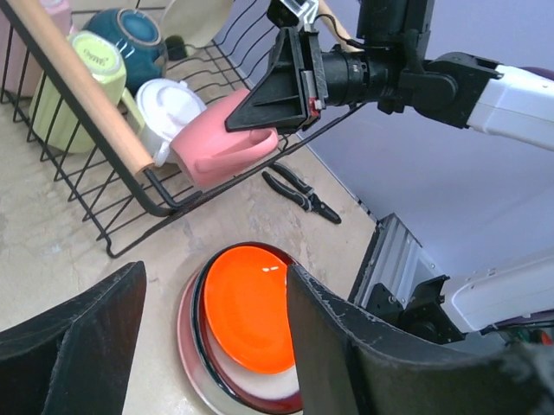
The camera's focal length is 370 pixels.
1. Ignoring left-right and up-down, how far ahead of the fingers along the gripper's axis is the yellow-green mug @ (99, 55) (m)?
Roughly 0.270 metres
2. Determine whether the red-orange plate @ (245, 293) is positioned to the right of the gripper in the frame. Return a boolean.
True
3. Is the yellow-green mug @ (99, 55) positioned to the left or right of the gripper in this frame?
Left
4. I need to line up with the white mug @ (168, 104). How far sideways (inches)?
Left by 2.9 inches
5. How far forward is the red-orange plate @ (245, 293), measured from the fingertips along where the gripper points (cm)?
Roughly 14.4 centimetres
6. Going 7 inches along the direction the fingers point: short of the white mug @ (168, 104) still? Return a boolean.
True
